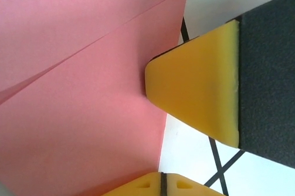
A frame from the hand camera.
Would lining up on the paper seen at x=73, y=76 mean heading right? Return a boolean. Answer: false
